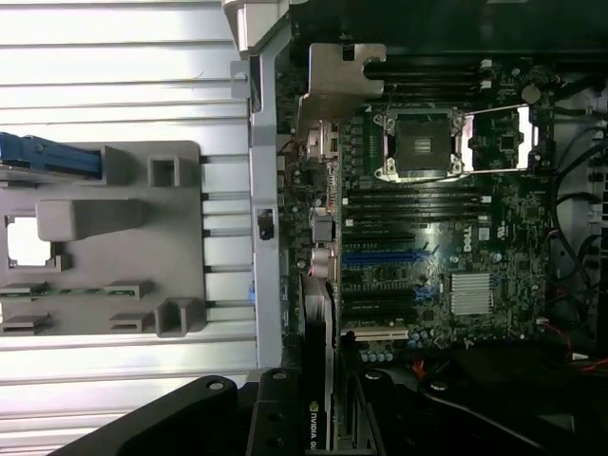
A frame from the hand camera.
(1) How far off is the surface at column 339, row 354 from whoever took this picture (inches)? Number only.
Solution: 5.3
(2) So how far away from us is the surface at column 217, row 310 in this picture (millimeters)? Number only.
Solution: 418
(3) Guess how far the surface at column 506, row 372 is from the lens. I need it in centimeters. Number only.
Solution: 33.8
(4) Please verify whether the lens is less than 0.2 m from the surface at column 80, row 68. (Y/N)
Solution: N.
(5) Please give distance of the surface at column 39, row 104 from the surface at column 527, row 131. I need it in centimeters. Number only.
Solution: 49.3
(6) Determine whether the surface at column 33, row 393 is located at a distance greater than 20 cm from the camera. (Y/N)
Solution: Y.
